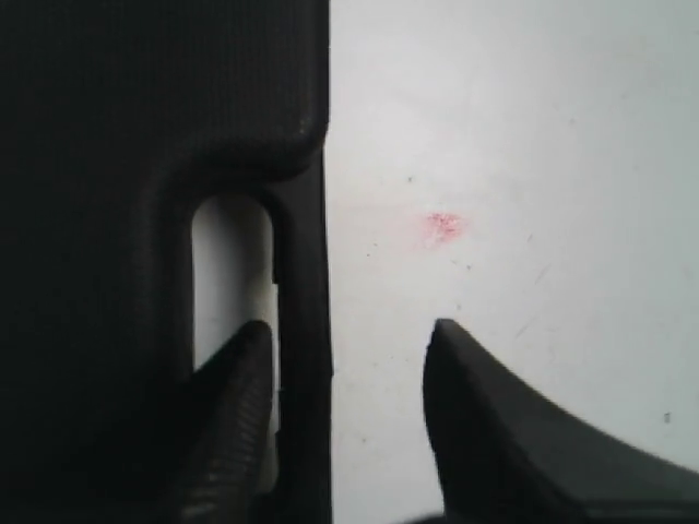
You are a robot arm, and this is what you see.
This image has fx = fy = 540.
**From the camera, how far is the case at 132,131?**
I'd estimate 11.3 cm.

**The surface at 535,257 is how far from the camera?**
Depth: 20.5 cm.

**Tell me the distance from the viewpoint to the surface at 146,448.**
Roughly 6.6 cm.

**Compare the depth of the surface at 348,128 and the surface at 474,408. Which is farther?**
The surface at 348,128 lies farther out.

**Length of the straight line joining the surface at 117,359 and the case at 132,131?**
Looks like 4.8 cm.

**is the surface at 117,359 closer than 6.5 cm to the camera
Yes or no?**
no

